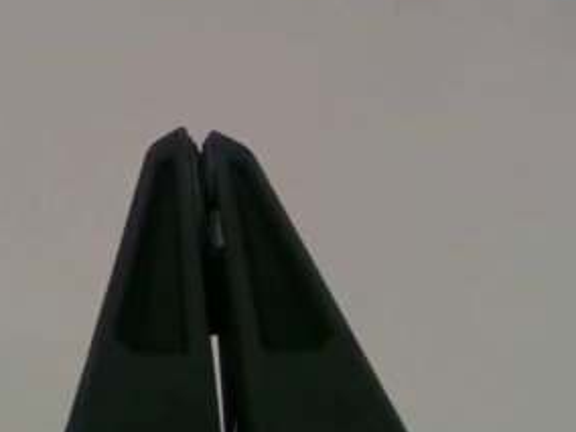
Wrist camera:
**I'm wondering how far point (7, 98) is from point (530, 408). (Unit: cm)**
about 37 cm

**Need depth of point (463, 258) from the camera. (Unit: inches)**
about 17 in

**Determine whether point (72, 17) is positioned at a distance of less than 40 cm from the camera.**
no

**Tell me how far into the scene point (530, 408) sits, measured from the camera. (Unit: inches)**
about 14 in

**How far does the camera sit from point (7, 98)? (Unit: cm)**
about 44 cm

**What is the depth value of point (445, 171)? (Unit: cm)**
about 47 cm

